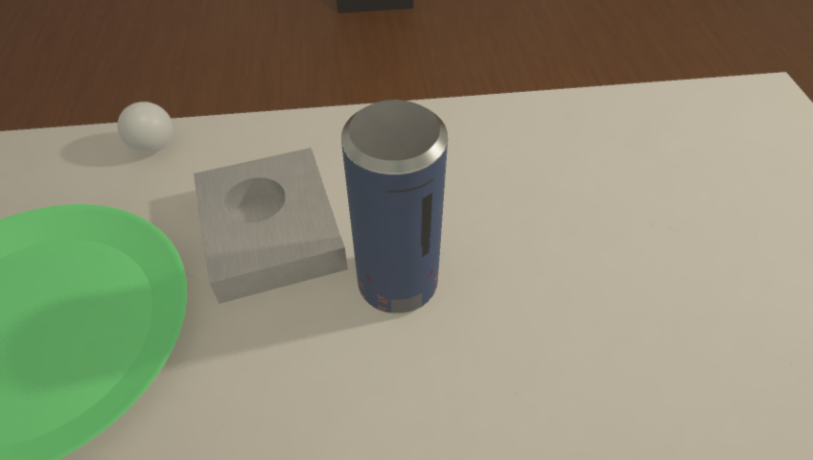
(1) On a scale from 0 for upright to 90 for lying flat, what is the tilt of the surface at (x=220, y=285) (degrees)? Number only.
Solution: 1
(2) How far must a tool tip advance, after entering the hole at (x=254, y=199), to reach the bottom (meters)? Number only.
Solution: 0.021
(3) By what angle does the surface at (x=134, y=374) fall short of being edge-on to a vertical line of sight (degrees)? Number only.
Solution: 66
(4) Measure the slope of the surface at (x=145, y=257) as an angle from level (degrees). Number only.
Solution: 24
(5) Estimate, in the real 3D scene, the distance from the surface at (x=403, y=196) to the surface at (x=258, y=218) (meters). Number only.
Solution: 0.172
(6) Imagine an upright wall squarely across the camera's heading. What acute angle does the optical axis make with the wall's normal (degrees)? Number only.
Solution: 51
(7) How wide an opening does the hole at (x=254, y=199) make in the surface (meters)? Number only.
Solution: 0.042
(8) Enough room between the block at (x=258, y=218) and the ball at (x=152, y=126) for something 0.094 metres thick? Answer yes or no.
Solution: No
